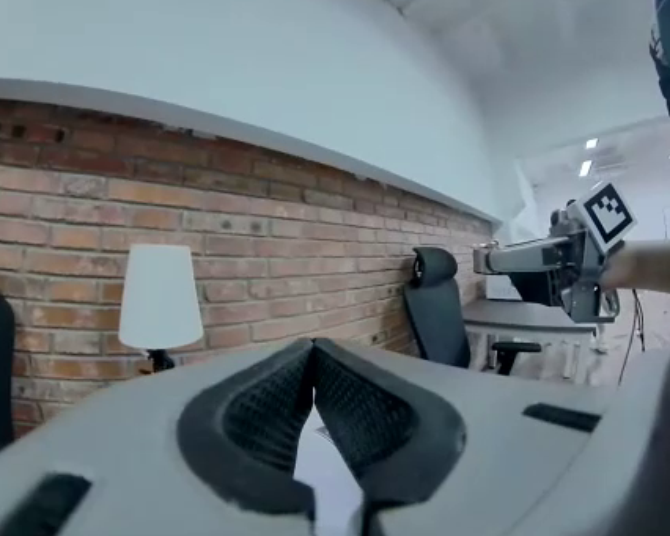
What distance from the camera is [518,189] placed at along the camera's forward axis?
2.160 meters

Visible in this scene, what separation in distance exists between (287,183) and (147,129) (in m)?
0.428

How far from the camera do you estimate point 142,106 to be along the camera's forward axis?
33.0 cm

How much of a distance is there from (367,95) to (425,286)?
33.01 inches

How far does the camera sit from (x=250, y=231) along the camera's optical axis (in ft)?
2.048

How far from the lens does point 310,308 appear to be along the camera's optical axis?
0.763 m

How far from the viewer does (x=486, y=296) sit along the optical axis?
1756mm

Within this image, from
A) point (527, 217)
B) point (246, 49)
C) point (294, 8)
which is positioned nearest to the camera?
point (246, 49)

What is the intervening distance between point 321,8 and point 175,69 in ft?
2.475

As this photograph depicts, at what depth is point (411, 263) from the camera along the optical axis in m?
1.173

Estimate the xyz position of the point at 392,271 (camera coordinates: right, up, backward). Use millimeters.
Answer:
(255, -17, -1061)

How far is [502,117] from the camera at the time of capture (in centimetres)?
209.1

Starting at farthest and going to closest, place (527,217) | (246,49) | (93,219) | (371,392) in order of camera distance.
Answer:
(527,217) → (246,49) → (93,219) → (371,392)

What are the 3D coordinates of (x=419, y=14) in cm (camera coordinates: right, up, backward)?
(79.2, 206.4, -127.0)

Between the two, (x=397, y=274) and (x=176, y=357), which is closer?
(x=176, y=357)

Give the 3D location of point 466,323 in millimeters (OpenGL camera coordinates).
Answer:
(737, -326, -1287)

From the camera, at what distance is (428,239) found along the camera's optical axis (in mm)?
1309

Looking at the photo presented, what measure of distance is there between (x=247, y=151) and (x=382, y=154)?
493 mm

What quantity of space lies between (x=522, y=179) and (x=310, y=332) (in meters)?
2.729

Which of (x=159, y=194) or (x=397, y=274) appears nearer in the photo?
(x=159, y=194)

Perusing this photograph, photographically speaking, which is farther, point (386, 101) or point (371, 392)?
point (386, 101)

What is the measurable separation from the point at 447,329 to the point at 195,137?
124.8cm

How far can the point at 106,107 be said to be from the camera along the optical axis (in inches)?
11.77
